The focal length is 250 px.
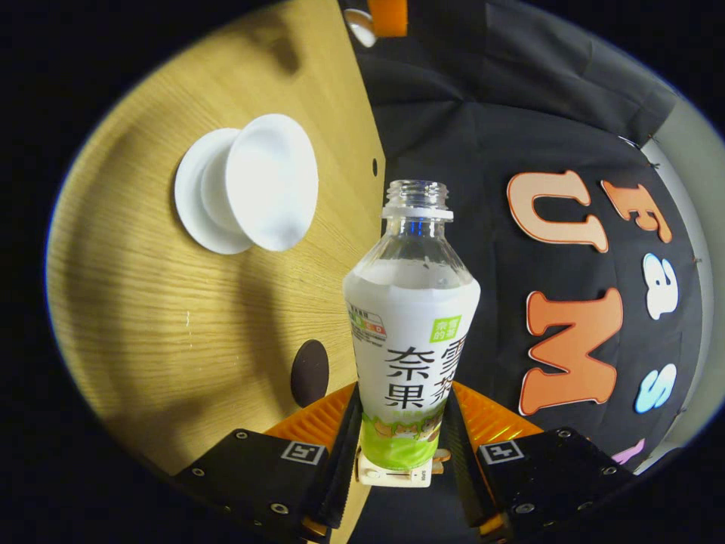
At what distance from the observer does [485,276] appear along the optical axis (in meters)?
0.51

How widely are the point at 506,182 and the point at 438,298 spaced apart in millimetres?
632

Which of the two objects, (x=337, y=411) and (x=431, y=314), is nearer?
(x=431, y=314)

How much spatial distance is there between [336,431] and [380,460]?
0.07 metres

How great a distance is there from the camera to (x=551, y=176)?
0.47m

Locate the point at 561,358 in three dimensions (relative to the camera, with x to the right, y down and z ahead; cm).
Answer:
(44.2, 22.5, 37.9)

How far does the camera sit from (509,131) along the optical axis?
0.51 m

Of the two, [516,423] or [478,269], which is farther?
[478,269]

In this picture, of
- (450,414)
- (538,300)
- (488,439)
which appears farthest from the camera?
(538,300)

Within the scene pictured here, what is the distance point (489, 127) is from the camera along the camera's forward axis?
52.9 cm

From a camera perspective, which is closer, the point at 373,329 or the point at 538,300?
the point at 373,329

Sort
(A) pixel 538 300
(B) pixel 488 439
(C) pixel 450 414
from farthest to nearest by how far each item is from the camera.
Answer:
(A) pixel 538 300, (C) pixel 450 414, (B) pixel 488 439

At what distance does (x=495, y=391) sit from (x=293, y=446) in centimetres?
52.7

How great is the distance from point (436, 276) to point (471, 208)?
57.7 centimetres

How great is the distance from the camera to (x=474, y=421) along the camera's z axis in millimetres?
82

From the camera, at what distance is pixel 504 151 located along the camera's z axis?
1.672 feet

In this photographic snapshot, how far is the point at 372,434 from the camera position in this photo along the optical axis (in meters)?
0.11

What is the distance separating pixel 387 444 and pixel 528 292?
20.14 inches

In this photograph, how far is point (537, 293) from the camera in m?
0.45

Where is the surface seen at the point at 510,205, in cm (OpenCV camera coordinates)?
(37.6, -20.0, 52.1)

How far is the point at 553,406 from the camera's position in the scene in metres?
0.35

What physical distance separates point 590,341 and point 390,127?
0.82 metres

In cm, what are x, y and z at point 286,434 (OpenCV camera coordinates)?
(-3.8, 8.0, 8.2)
